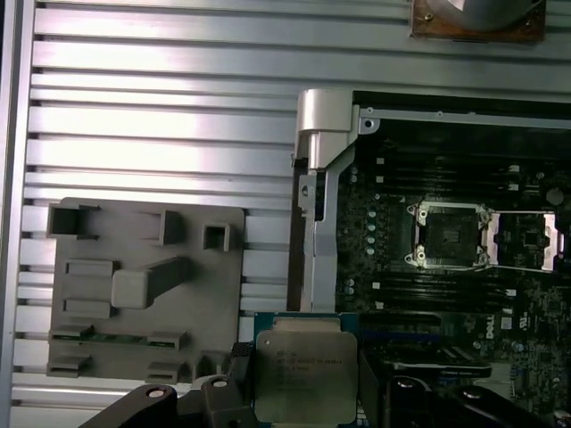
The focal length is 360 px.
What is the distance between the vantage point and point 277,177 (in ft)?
1.381

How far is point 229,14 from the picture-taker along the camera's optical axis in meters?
0.425

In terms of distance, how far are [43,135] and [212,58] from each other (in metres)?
0.225

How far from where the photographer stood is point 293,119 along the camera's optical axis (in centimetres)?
42.2

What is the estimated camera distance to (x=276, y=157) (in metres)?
0.421

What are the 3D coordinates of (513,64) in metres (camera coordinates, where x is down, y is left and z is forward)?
(-0.186, -0.278, 0.424)

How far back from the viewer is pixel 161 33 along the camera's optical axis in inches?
16.73

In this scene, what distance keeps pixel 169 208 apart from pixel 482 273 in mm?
365

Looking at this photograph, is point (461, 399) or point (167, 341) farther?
point (167, 341)

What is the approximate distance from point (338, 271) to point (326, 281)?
154 mm

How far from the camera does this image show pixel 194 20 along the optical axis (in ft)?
1.395

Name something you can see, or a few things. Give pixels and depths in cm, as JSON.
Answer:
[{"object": "slatted table", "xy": [161, 117], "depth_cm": 42.3}, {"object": "cpu", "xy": [299, 375], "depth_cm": 14.7}]

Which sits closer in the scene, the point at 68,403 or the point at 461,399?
the point at 461,399

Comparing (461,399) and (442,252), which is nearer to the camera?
(461,399)

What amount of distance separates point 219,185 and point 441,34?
0.319m

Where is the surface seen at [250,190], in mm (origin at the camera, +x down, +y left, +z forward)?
(-32, 40, 421)

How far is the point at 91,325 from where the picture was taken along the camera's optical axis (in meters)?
0.408

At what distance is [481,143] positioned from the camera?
12.72 inches
